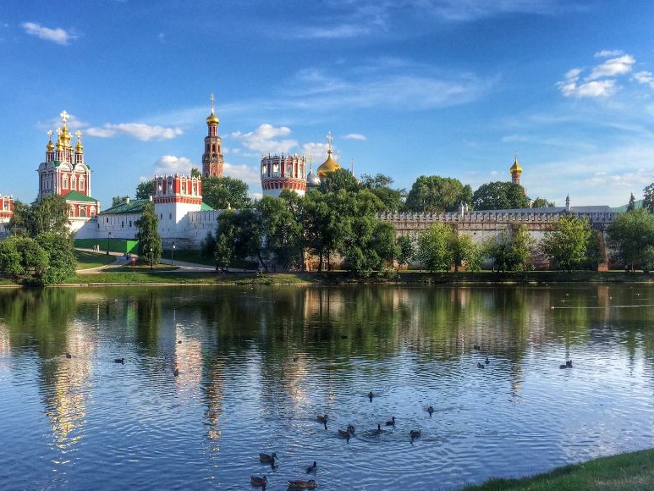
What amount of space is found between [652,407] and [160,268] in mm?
53423

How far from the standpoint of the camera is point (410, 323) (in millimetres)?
29821

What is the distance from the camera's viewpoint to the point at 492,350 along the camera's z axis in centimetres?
2254

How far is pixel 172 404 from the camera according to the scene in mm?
15105

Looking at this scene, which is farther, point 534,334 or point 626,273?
point 626,273

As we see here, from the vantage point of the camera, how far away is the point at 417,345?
23.6 m

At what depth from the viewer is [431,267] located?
59.1 m

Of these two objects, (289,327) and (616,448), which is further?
(289,327)

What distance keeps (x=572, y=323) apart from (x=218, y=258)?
34.7 metres

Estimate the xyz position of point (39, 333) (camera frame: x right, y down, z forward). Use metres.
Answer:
(-11.12, 3.39, 26.24)

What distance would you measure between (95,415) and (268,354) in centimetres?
813

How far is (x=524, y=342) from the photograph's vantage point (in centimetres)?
2438

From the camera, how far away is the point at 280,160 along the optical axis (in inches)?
2889

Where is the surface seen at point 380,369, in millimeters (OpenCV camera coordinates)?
(1502, 3496, 19220)

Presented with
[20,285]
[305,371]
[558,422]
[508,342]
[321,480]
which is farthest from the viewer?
[20,285]

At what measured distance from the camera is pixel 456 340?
2486 centimetres

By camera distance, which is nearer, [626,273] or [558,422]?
[558,422]

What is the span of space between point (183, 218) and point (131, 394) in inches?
2499

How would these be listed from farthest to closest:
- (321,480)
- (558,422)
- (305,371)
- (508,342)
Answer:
(508,342)
(305,371)
(558,422)
(321,480)

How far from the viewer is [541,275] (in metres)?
59.9

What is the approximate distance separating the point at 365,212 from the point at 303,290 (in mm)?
11566

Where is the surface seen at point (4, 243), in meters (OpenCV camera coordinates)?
(-24.36, -0.15, 51.51)

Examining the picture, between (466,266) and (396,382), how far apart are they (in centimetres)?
4592
